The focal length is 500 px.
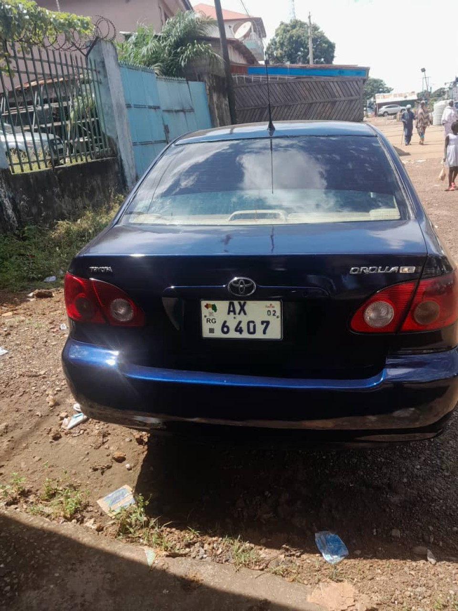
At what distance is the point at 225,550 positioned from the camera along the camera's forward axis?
1970 millimetres

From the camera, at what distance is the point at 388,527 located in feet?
6.76

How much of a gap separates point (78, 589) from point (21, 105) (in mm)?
6390

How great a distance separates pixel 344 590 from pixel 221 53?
57.4 ft

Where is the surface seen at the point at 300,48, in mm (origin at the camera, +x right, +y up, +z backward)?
(8568, 30601, -59750)

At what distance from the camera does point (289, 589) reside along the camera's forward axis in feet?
5.79

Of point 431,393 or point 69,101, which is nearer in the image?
point 431,393

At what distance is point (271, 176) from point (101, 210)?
562cm

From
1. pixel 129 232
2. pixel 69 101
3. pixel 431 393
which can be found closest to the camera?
pixel 431 393

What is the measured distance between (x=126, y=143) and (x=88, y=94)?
3.79 ft

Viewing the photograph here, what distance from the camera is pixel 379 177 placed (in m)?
2.44

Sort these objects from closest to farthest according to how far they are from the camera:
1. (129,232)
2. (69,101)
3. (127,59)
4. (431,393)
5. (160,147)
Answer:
1. (431,393)
2. (129,232)
3. (69,101)
4. (160,147)
5. (127,59)

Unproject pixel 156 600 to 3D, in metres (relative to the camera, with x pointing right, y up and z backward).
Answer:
(-0.25, -1.00, -1.71)

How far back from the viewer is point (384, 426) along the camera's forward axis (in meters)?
1.79

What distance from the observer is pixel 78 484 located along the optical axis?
236 centimetres

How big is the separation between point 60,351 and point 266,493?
6.90 feet

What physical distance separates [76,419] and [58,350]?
3.34 feet

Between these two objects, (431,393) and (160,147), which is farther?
(160,147)

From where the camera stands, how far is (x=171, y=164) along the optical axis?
280 cm

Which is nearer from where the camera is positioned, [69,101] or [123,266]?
[123,266]

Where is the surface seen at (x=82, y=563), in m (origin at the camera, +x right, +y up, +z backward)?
(-0.54, -0.95, -1.83)

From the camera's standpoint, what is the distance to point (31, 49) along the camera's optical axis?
22.0 feet

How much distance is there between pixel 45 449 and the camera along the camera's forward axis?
2.63 m
